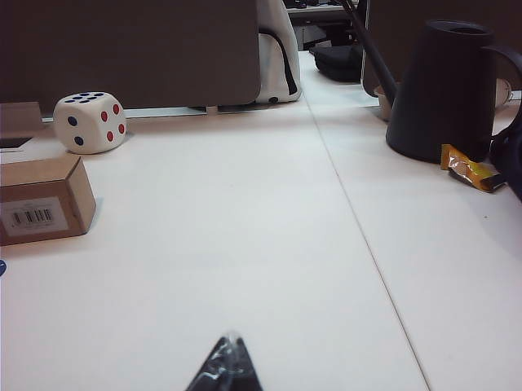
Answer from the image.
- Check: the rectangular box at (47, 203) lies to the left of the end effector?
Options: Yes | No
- Yes
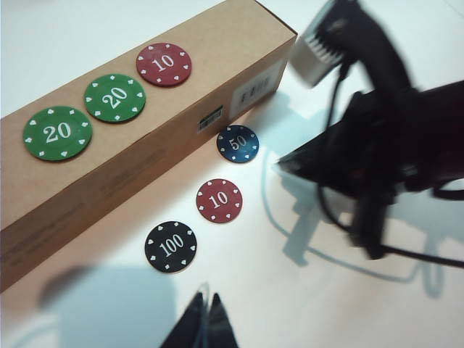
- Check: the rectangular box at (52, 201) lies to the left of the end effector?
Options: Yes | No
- Yes
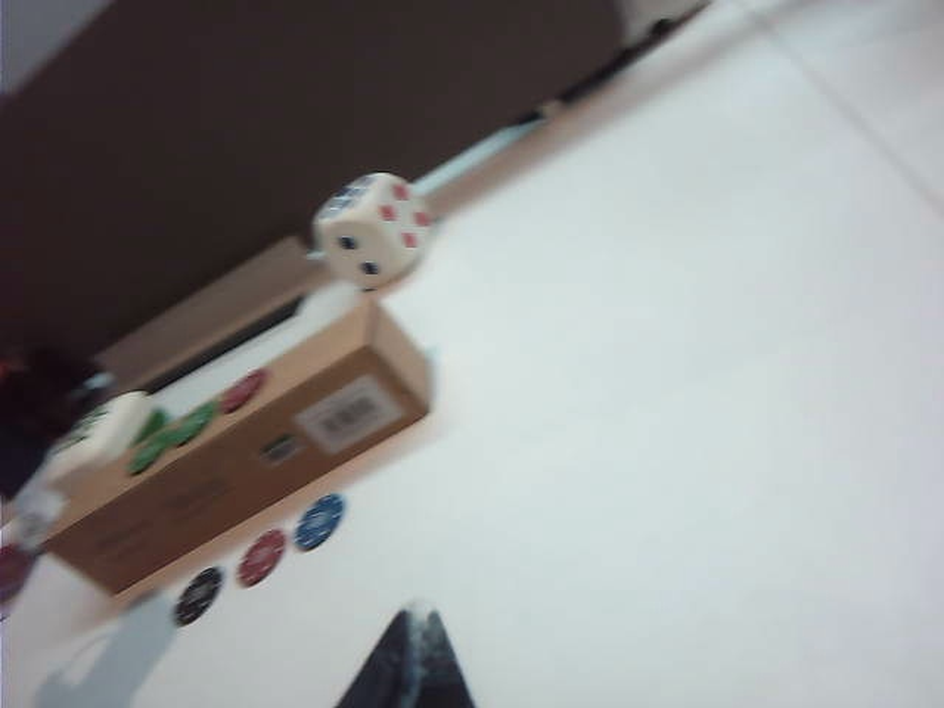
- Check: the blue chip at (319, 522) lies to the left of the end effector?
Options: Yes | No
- Yes
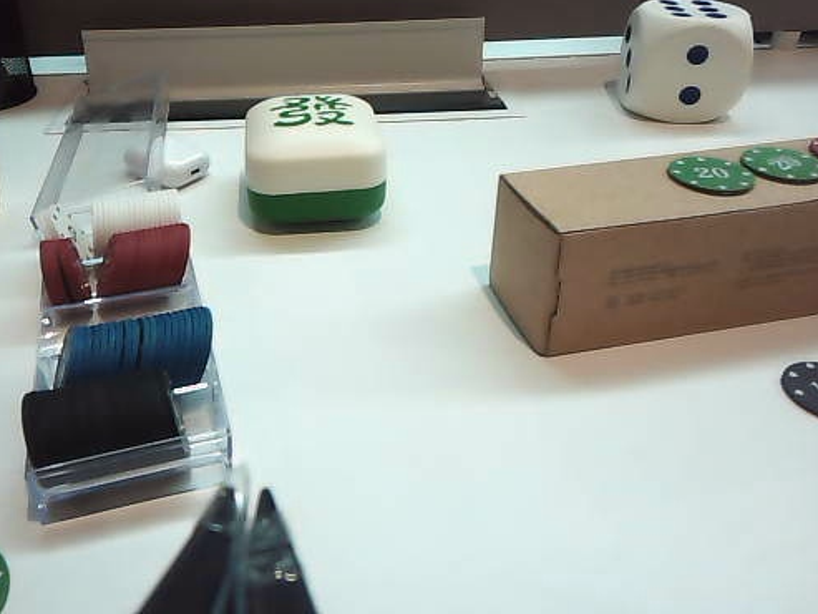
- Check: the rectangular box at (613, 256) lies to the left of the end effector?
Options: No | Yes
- No
